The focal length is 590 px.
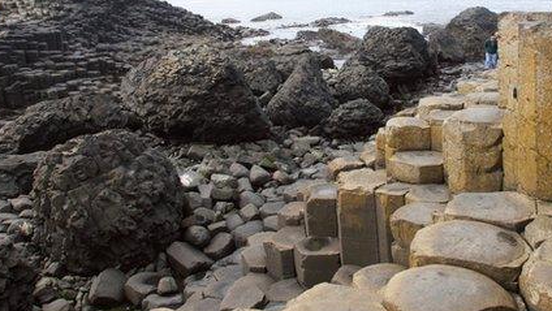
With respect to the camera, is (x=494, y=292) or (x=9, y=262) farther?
(x=9, y=262)

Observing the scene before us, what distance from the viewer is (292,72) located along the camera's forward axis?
14930mm

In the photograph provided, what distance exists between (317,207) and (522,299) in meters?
2.88

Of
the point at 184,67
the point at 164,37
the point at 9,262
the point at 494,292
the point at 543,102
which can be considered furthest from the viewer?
the point at 164,37

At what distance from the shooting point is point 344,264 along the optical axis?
19.4ft

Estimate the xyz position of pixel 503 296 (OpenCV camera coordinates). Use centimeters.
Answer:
(132, 82, 346)

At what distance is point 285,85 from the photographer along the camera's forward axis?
13279mm

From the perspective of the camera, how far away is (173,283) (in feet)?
21.5

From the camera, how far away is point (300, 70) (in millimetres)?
13417

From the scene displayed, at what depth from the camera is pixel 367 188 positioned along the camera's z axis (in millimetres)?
5746

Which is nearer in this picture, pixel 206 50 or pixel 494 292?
pixel 494 292

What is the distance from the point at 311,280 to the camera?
6.02m

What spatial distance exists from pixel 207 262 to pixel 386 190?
2.50m

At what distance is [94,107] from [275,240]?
20.8 feet

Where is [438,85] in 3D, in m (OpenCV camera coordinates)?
(4.84, -2.10, 17.54)

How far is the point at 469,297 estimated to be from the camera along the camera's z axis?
3.40 m

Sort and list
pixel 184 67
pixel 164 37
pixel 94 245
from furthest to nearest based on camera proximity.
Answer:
pixel 164 37 > pixel 184 67 > pixel 94 245

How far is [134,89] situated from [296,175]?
5.49 m

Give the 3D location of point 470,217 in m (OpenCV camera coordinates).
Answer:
(1.44, 0.46, 4.39)

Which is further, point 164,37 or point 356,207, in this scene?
point 164,37

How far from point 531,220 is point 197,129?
25.4 ft

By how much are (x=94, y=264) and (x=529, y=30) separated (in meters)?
5.25

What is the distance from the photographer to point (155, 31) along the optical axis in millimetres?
30097
